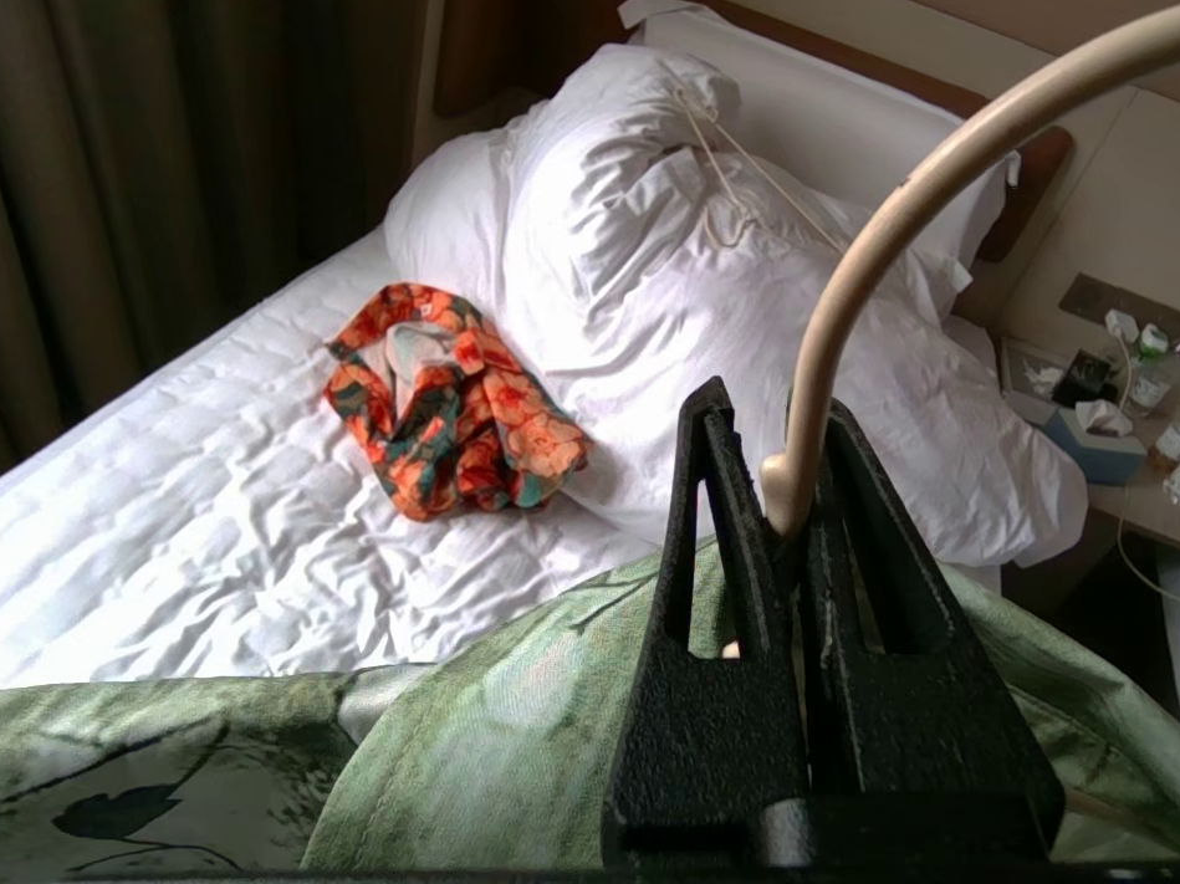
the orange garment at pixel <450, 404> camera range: 99.1 centimetres.
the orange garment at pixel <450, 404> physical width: 23.5 centimetres.
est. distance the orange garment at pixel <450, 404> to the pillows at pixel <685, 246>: 36.0 centimetres.
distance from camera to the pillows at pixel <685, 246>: 104.4 centimetres.
